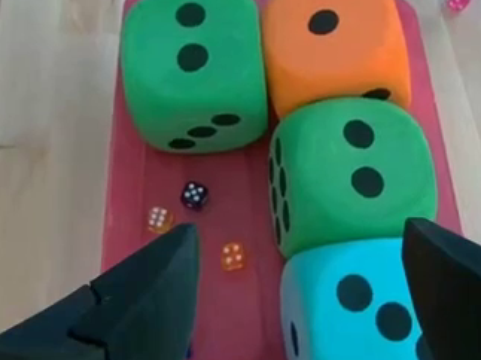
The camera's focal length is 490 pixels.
Viewing this photo on a small screen that starts at the top and scrolls down, which of the orange die @ (335, 37) or the teal die @ (365, 325) comes into view last?
a) the teal die
b) the orange die
a
A person faces the camera. To push the teal die @ (365, 325) toward the green die @ (189, 64), which way should they slide it, their right or left?
a) right
b) left
a
Someone directly in front of the camera, looking back at it, wants to face the orange die @ (335, 37). Should they turn left or right?
a) left
b) right
a
To wedge a folded napkin into the gap between the teal die @ (365, 325) and the green die @ (189, 64), which side of the teal die @ (365, 325) should it go against, from the camera's view: right or left?
a) right
b) left
b
